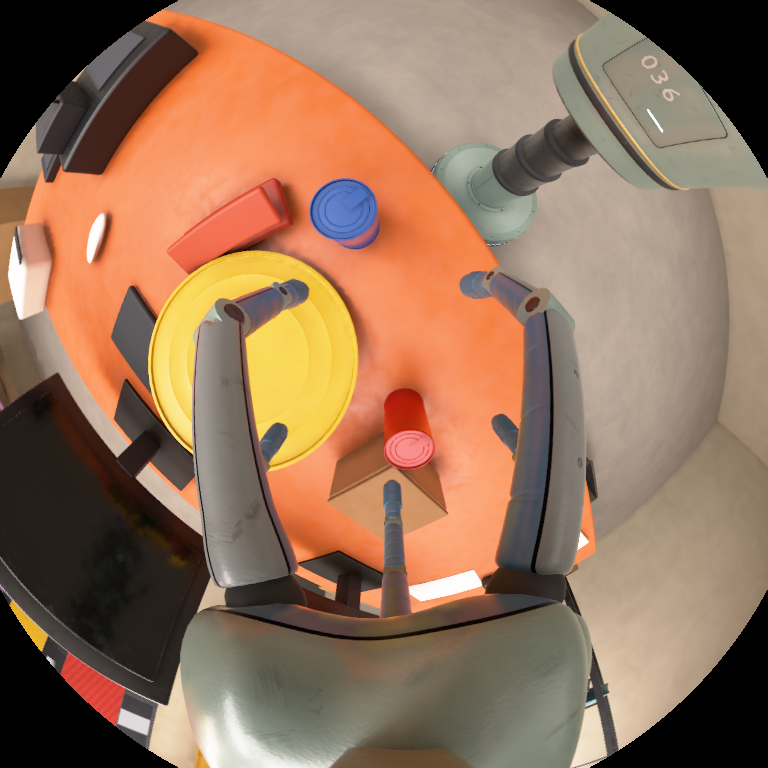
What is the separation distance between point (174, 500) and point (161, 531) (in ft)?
8.24

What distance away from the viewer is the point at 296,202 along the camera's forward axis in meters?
0.30

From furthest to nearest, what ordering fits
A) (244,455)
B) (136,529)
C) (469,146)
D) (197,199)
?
1. (469,146)
2. (136,529)
3. (197,199)
4. (244,455)

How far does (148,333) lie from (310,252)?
36.6 centimetres

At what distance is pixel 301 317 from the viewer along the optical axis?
1.101ft

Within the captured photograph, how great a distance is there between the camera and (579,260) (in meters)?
1.05

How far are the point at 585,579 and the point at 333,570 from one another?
12.508 feet

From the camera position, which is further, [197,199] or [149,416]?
[149,416]

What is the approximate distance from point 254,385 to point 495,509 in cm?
60.6

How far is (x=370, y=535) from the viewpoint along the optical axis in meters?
0.61

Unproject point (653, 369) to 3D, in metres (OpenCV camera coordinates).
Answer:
(2.171, -0.117, 1.311)

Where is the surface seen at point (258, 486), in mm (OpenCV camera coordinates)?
(-23, 19, 41)

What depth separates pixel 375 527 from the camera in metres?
0.42

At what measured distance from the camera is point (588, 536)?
70.8cm

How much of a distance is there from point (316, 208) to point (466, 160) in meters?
0.89

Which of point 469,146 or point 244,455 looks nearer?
point 244,455

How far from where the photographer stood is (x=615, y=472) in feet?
5.80

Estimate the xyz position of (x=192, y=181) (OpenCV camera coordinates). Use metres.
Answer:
(-0.326, -0.345, 0.265)

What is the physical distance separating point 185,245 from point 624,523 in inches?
185.78

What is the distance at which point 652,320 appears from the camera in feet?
3.78

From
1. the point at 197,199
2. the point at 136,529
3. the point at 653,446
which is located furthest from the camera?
the point at 653,446

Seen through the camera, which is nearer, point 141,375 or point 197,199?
point 197,199

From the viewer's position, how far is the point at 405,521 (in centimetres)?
41.6
